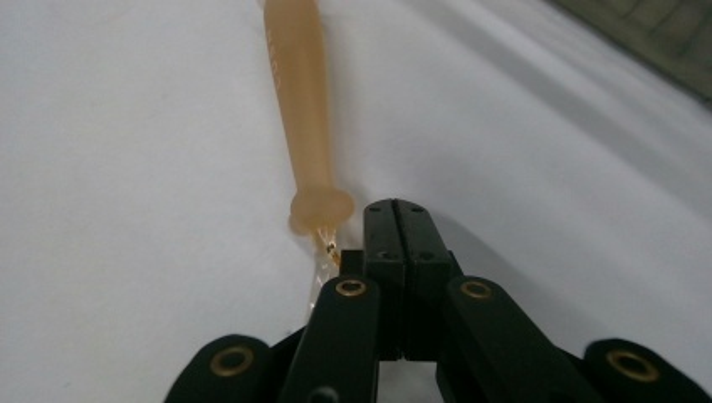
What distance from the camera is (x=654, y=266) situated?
0.10 metres

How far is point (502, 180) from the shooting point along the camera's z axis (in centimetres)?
11.1

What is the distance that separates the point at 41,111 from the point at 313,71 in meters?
0.10

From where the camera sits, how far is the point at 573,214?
0.353ft

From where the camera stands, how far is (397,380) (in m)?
0.10

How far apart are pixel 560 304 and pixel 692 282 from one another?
0.04m

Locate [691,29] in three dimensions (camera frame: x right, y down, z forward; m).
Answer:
(0.105, -0.054, 0.115)

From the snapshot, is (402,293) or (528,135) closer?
(402,293)

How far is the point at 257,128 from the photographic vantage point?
0.12m

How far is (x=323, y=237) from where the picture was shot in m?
0.10

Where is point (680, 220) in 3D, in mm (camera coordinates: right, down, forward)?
(94, 6, 105)

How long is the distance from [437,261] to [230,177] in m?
0.07

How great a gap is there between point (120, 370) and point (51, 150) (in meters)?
0.08

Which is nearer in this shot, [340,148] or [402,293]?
[402,293]

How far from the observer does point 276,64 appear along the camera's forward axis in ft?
0.40

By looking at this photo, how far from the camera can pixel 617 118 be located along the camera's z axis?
113mm
